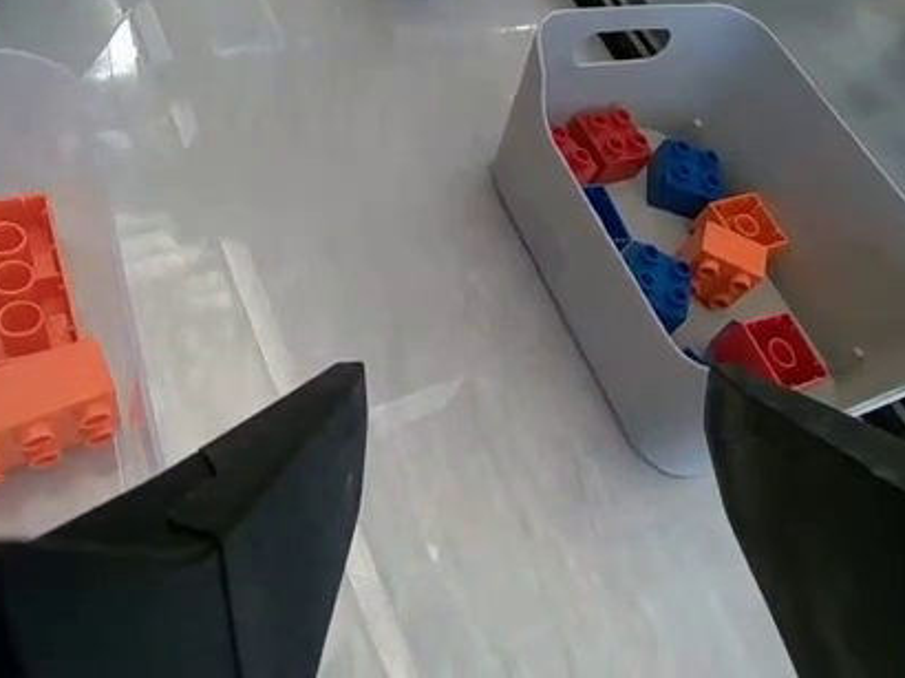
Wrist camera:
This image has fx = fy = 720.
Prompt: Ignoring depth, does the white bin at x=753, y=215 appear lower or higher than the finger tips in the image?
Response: higher

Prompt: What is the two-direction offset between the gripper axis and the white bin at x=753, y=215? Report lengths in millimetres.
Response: right 133 millimetres / down 39 millimetres

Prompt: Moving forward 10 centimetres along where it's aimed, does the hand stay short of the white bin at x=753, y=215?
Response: yes

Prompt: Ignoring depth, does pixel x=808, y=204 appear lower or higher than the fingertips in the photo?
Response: higher

